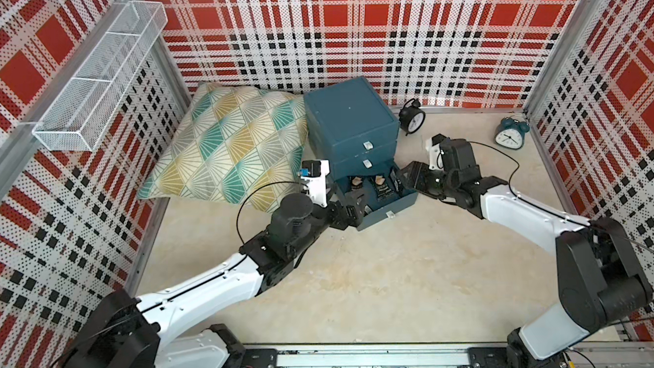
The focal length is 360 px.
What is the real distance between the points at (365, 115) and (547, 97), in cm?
68.0
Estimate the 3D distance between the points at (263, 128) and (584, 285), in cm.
77.6
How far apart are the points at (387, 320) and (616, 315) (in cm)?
48.4
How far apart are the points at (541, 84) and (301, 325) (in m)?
1.02
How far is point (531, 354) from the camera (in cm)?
63.4
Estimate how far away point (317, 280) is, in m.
0.87
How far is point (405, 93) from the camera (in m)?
1.27
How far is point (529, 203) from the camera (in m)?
0.58
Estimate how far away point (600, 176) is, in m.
0.95
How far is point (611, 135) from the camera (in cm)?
90.6
